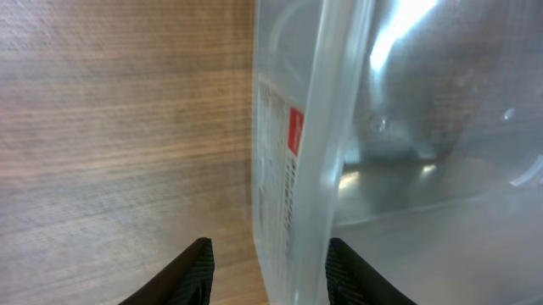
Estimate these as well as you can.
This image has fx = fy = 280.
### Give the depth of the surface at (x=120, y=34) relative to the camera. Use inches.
Around 4.7 inches.

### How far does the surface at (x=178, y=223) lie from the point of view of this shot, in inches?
6.6 inches or so.

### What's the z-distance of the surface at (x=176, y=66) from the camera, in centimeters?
It's 13.0 centimeters away.

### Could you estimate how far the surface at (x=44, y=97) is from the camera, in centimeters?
Somewhere near 12.0 centimeters.

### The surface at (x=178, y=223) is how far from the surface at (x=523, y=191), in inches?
12.6 inches or so.

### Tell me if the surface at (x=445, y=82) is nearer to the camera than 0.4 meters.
Yes

